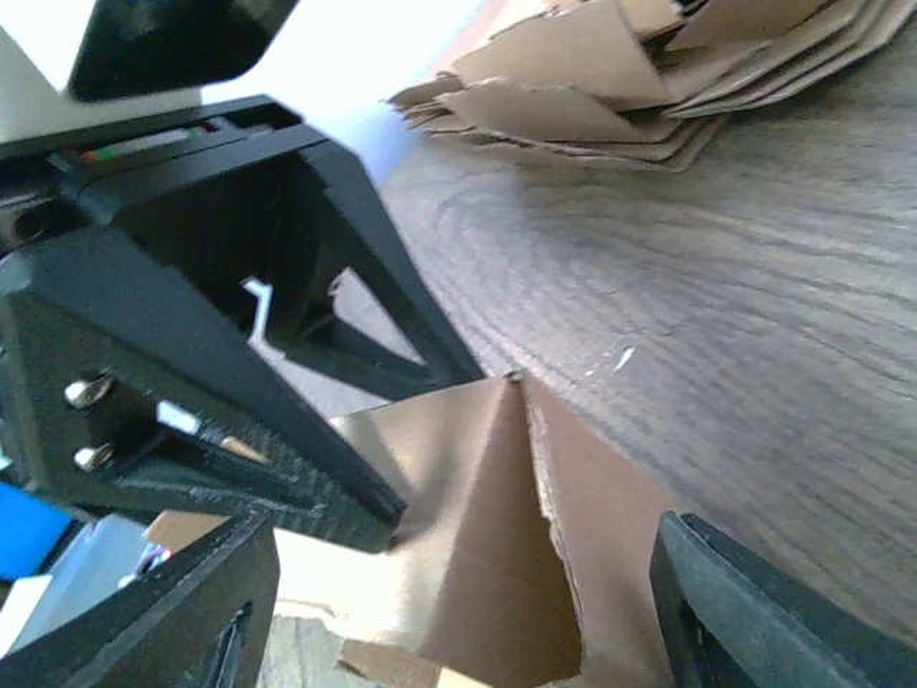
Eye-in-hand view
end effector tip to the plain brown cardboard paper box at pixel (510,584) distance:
14 millimeters
